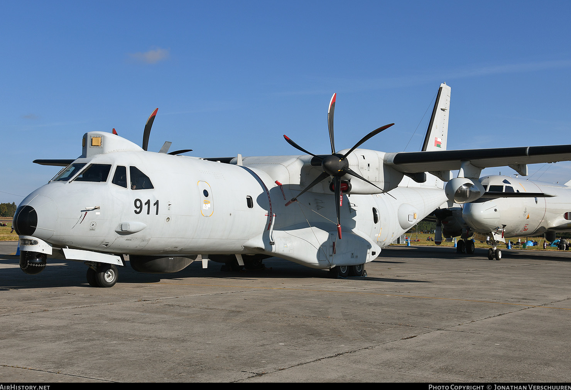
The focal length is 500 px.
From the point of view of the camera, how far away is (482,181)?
26.1 m

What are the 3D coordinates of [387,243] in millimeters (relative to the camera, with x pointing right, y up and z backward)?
(3817, -1825, -18713)

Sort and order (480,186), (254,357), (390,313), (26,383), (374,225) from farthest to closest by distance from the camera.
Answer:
(374,225) → (480,186) → (390,313) → (254,357) → (26,383)

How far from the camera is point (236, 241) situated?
13.3 m

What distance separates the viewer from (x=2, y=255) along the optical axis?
22.9 metres

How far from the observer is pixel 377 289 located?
12.0m

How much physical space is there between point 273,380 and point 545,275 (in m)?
15.0

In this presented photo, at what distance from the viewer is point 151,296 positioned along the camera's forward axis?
1007 cm

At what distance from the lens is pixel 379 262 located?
73.6 feet

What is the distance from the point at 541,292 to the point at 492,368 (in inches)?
309

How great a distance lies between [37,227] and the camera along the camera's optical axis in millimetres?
9625

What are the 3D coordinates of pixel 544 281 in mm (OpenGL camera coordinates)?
(7620, -2535, -14675)

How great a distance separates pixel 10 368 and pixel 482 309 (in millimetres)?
7493

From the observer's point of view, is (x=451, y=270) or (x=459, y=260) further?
(x=459, y=260)

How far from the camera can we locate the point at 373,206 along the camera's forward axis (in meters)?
17.6

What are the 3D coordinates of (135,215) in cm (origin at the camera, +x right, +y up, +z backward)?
(-325, -44, -1082)

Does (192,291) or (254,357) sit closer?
(254,357)

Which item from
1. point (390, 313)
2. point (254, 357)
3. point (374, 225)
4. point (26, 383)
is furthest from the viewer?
point (374, 225)

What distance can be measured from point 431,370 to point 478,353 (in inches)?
41.5

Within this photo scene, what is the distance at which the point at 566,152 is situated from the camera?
13051 millimetres

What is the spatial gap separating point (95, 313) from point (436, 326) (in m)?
5.28

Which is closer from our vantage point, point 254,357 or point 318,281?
point 254,357

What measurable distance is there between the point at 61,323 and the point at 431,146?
17.8m
